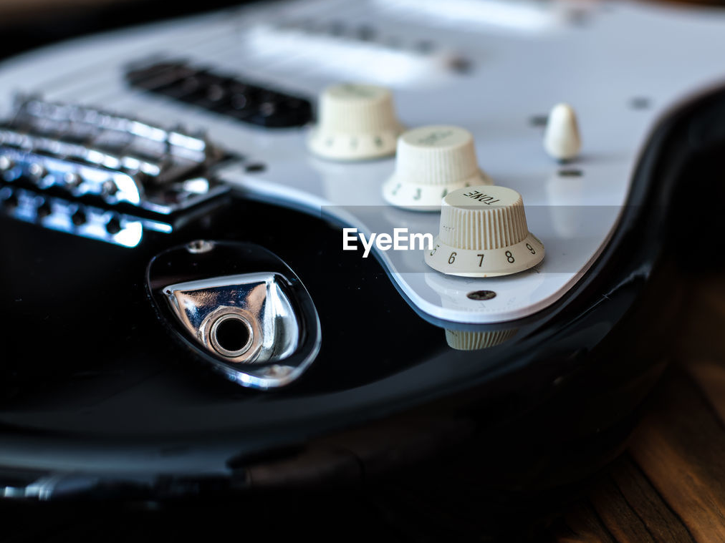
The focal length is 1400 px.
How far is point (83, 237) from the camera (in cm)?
36.5
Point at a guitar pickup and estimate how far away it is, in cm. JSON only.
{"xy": [220, 94], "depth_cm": 44.3}
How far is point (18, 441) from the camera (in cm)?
28.5
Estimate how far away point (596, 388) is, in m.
0.307
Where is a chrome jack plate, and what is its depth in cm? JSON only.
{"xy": [236, 310], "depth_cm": 32.8}
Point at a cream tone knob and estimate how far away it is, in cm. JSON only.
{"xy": [483, 235], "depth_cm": 32.0}
